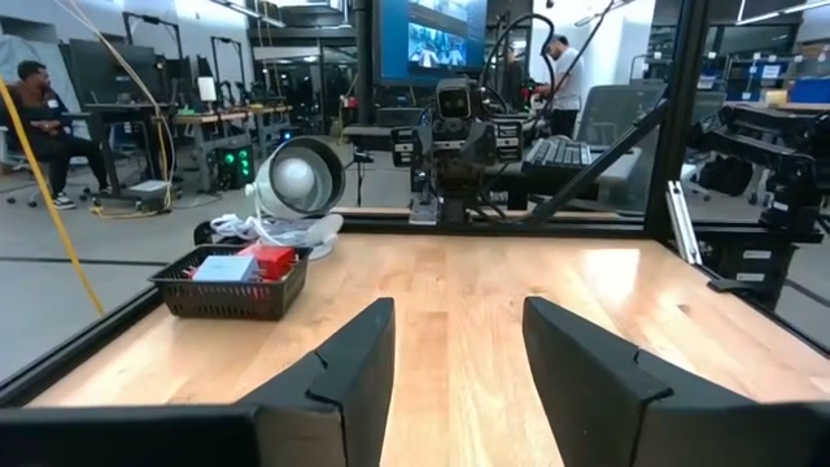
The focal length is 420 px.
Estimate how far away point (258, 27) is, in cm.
508.6
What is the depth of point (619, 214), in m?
0.818
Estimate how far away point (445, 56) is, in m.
1.340
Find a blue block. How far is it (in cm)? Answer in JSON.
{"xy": [223, 267], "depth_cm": 46.6}
